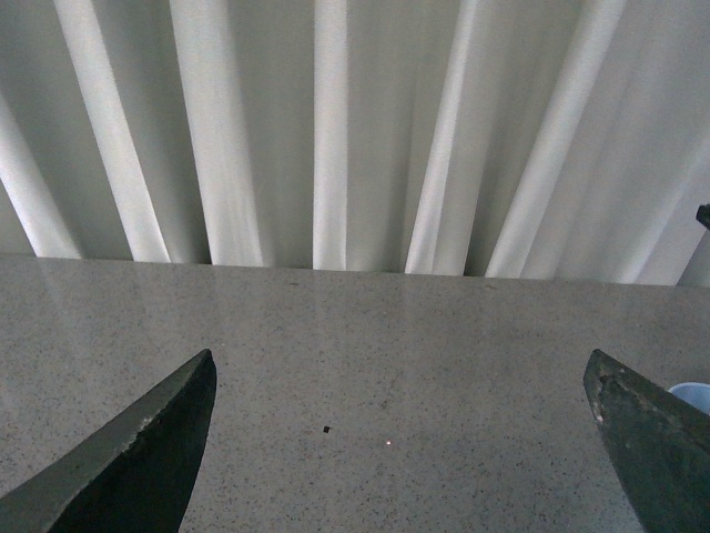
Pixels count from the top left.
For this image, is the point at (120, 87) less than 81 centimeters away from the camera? Yes
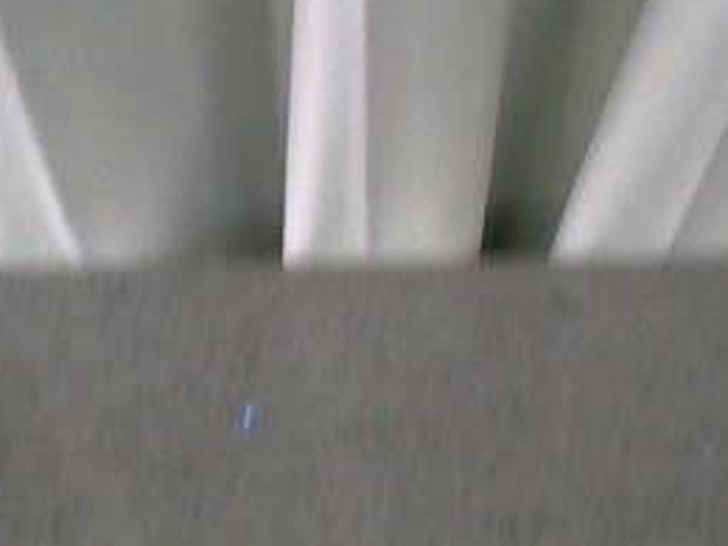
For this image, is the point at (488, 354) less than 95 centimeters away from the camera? Yes
